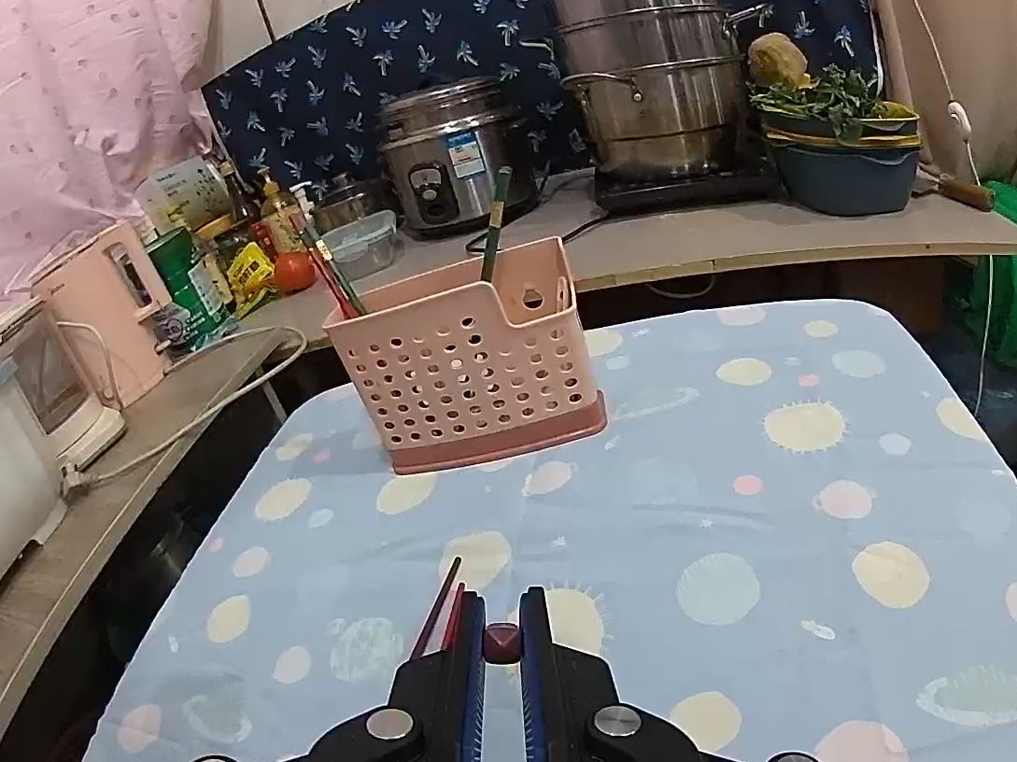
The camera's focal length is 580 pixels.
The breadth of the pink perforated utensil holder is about 7in.
